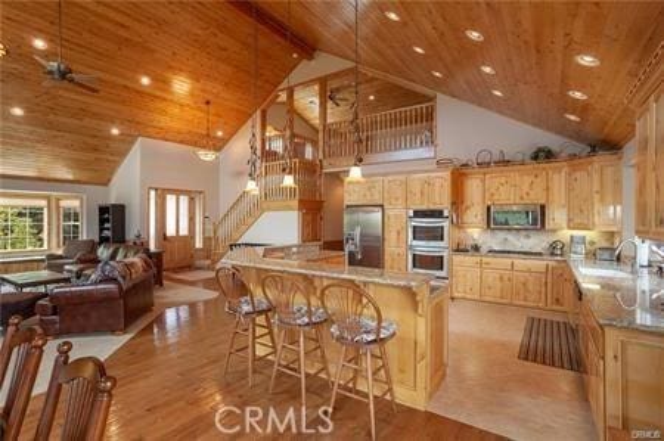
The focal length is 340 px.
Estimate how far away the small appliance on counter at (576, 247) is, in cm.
568.0
